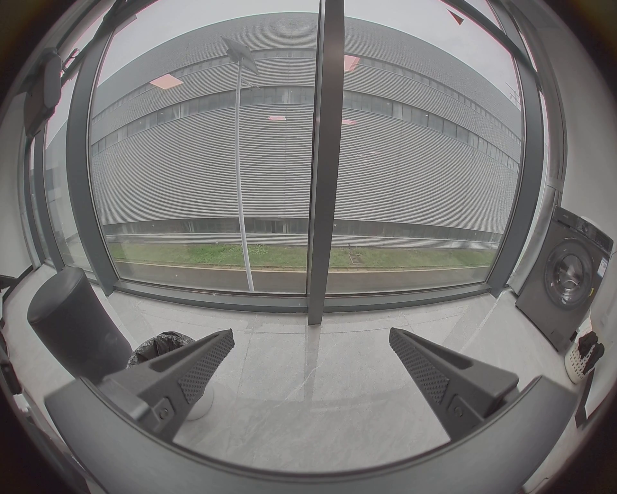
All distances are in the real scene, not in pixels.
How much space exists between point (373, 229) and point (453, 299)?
0.813m

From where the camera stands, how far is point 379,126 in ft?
1.809

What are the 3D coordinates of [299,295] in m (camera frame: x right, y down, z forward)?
(-0.047, 0.253, 0.868)

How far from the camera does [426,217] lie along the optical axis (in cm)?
73.2

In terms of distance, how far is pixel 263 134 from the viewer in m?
0.556

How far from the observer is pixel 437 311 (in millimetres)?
800

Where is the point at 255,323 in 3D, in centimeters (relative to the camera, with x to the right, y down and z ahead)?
(-25.8, 36.6, 75.2)

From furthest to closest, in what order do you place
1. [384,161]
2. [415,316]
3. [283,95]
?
[415,316], [384,161], [283,95]

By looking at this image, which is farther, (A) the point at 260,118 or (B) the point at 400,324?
(B) the point at 400,324

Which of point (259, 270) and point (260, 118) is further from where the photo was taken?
point (259, 270)

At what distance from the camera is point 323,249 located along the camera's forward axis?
580 millimetres

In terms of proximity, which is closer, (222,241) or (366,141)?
(366,141)

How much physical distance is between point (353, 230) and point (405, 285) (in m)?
0.517

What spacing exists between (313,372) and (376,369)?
9.93 inches

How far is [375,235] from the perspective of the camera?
0.765 meters

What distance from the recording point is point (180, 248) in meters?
0.742

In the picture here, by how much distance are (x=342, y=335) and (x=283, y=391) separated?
0.355 m

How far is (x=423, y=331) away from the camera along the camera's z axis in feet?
2.271

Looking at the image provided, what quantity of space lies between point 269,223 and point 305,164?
0.942 feet

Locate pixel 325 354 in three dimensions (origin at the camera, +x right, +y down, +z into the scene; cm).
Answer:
(7.1, 44.3, 62.1)

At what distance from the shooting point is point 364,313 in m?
0.830

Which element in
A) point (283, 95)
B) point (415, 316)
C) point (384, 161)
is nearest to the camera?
point (283, 95)

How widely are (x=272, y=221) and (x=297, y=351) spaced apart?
0.562 meters
